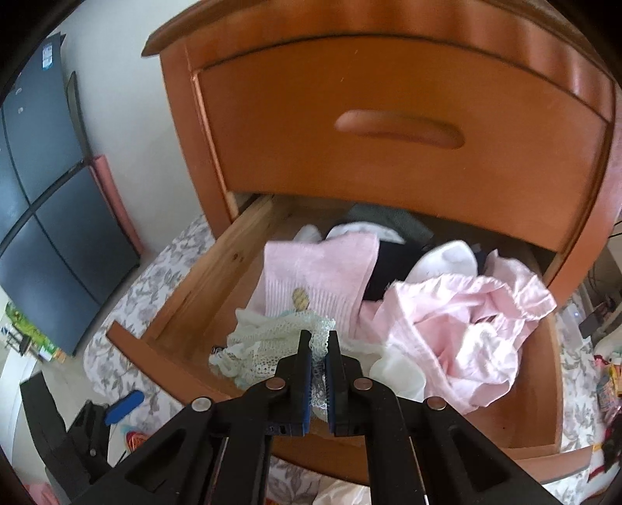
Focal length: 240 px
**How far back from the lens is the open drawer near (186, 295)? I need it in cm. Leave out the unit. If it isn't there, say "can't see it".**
21

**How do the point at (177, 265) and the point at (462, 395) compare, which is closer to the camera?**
point at (462, 395)

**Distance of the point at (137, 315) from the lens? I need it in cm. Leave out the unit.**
48

